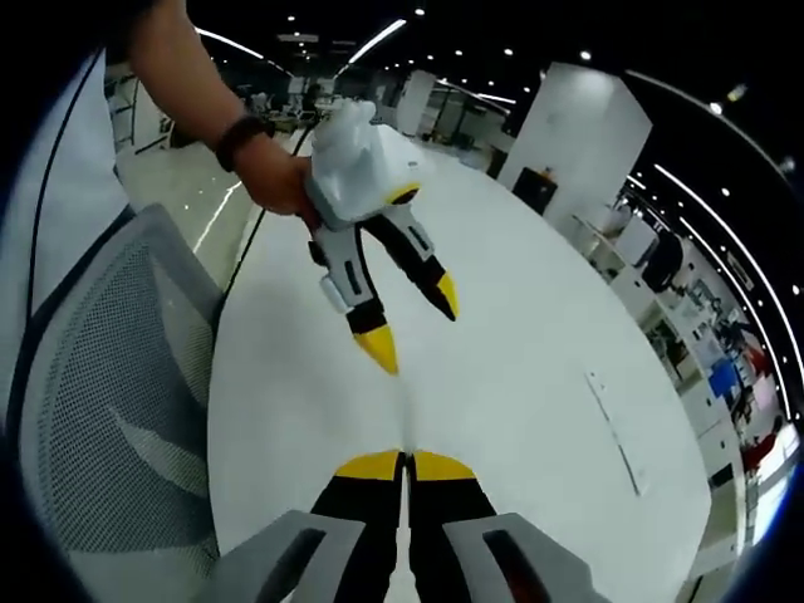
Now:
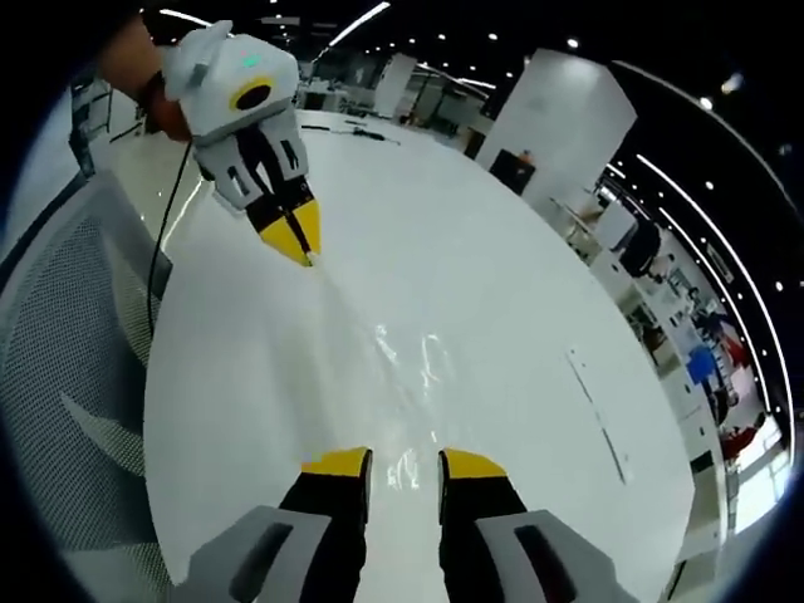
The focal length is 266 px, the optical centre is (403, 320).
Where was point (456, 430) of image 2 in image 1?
[483, 445]
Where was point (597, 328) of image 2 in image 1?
[616, 348]
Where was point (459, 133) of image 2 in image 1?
[477, 148]
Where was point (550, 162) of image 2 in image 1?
[571, 178]
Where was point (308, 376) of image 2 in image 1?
[354, 397]
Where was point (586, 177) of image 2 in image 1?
[606, 192]
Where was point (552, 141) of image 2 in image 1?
[571, 156]
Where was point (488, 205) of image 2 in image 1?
[512, 228]
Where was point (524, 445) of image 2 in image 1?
[543, 460]
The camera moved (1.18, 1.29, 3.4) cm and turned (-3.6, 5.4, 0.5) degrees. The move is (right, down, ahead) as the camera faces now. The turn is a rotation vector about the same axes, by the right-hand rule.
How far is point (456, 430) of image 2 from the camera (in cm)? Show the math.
Same point in image 1: (483, 445)
Lens distortion: too large to triangulate
Estimated depth: about 24.8 cm
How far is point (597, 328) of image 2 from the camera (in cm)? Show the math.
Same point in image 1: (616, 348)
Lens distortion: too large to triangulate
Estimated depth: about 55.0 cm
